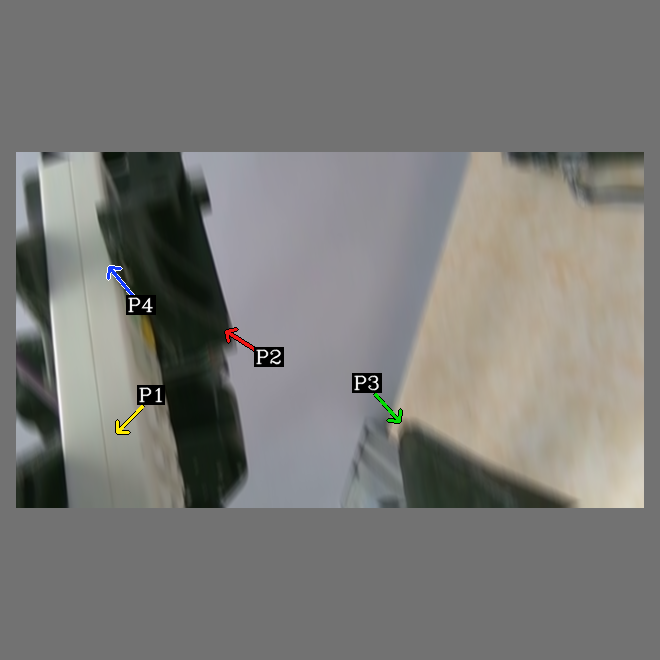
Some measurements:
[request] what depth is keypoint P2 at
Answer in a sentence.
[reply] Measured from the camera, keypoint P2 is 0.193 meters away.
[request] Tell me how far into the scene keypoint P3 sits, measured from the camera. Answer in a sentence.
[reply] The depth of keypoint P3 is 0.732 meters.
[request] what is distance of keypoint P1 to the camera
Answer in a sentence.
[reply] The camera is separated from keypoint P1 by 0.108 meters.
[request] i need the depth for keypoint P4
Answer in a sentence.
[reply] From the lens, keypoint P4 is about 0.133 meters away.
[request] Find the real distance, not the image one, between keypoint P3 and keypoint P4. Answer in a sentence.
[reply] Measured in 3D, the distance from keypoint P3 to keypoint P4 is 0.636 meters.
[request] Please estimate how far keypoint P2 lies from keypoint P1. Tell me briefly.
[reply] Straight-line distance, keypoint P2 to keypoint P1: 0.088 meters.
